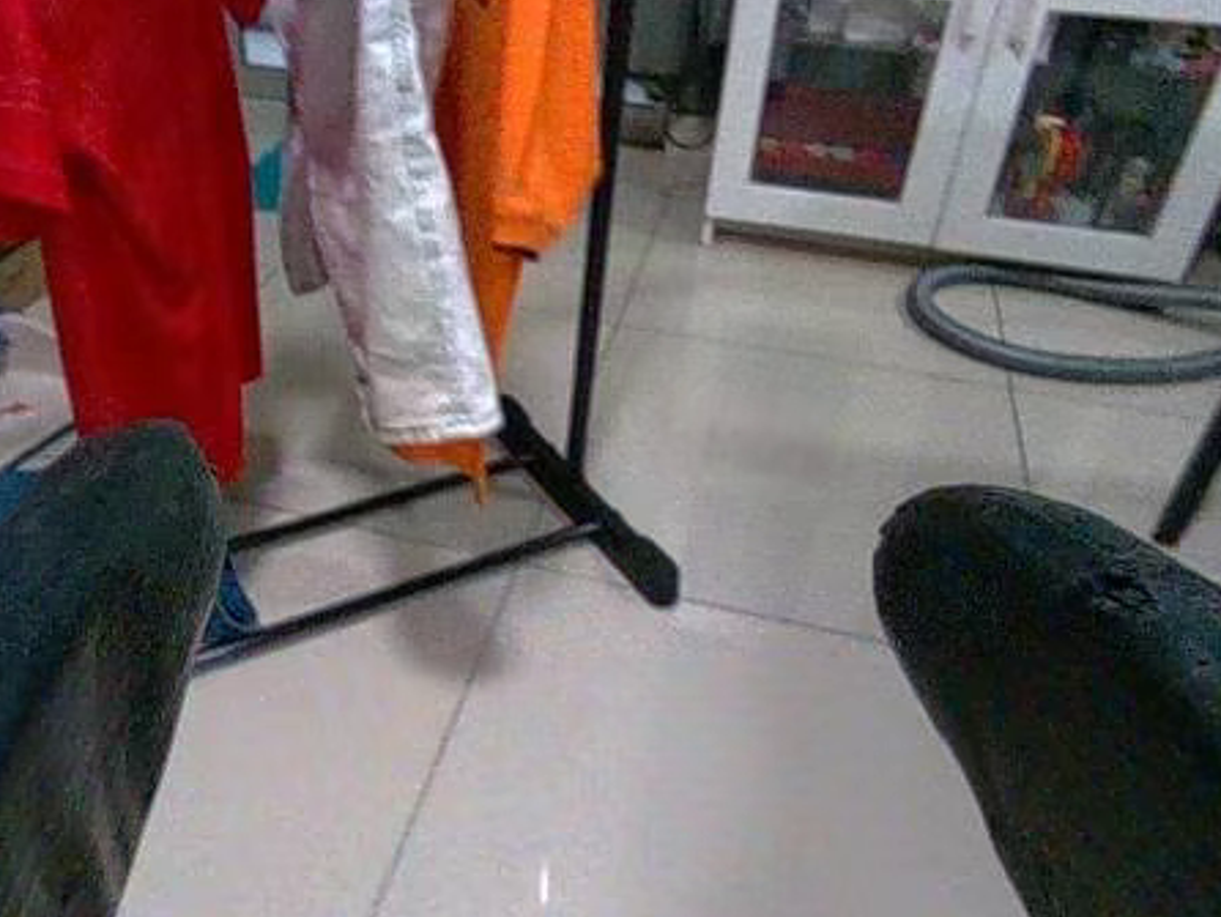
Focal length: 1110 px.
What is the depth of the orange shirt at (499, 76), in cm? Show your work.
Physical size ≈ 10.7 cm
Edge pixels: (444, 76), (598, 76)
Size in the image = 598 - 444 = 154 px
Distance from the camera = focal length * physical size / size in the image = 1110 * 10.7 / 154 = 77.1 cm
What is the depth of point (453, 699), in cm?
104.4
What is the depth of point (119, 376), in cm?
82.2
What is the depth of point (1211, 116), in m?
1.464
